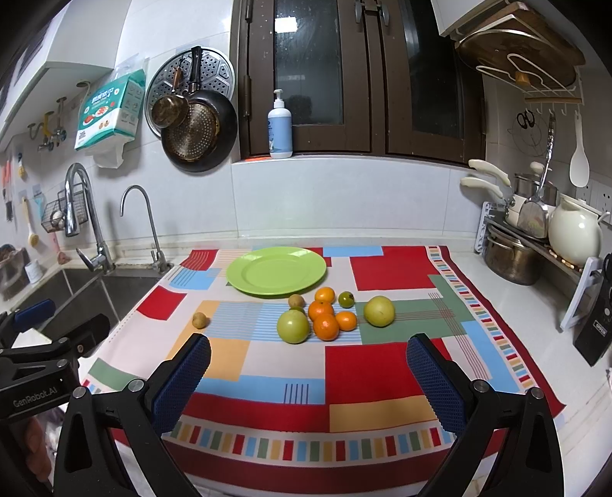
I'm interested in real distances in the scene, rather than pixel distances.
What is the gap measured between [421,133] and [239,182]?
524 millimetres

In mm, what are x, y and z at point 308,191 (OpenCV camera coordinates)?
(7, -144, 591)

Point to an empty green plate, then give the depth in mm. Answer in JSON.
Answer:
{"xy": [275, 270], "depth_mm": 531}

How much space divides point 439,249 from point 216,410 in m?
0.62

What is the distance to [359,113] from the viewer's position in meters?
0.56

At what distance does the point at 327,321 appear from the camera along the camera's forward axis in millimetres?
326

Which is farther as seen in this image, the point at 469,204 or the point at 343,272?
the point at 469,204

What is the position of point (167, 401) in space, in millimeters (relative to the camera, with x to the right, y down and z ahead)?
(-50, 53, 61)

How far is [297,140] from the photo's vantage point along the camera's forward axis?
60.3cm

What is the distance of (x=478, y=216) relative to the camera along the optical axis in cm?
58.2

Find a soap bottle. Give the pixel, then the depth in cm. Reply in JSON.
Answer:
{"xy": [279, 130], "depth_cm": 53.6}

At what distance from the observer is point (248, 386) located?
25.6 cm

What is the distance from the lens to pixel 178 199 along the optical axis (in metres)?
0.61

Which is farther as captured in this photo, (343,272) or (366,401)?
(343,272)

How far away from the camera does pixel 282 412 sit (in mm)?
222

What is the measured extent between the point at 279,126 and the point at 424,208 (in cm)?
43.5

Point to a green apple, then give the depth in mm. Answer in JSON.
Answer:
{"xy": [293, 326], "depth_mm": 319}

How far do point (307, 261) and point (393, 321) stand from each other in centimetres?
25.6

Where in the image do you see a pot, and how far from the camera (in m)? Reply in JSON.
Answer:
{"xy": [512, 257], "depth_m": 0.427}

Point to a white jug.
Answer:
(574, 234)

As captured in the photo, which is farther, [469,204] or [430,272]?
[469,204]

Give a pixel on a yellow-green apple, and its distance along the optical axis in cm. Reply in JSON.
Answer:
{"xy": [379, 311], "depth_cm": 33.9}

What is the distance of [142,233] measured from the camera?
65.3 centimetres
